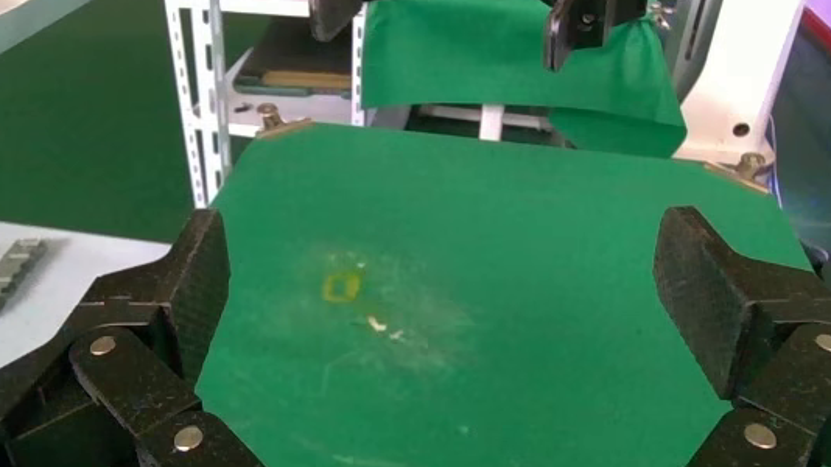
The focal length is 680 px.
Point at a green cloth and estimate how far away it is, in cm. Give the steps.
Position in the image: (452, 50)
Edge pixels: (368, 35), (675, 96)
Apparent size = sqrt((675 - 368)^2 + (96 - 35)^2) = 313 px
True size ≈ 74.6 cm
Depth = focal length * true size / apparent size = 680 * 74.6 / 313 = 162.1 cm
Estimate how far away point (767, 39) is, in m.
2.452
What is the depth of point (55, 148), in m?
2.613
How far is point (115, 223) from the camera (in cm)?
224.0
